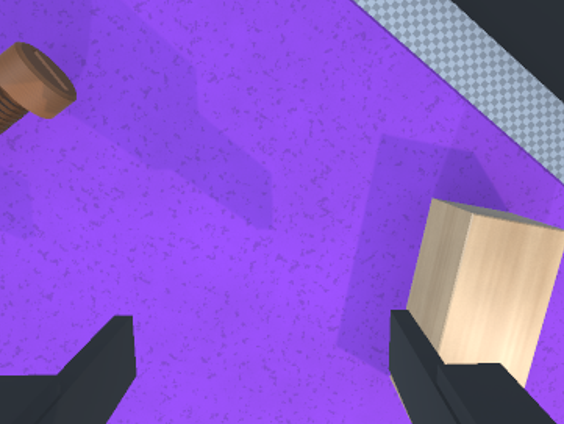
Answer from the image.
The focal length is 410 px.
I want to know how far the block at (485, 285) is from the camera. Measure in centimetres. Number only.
17.1

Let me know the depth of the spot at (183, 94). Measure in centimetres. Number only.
20.0

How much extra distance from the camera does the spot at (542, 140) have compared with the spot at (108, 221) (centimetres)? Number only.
61.6

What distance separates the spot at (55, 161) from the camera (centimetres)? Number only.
20.5

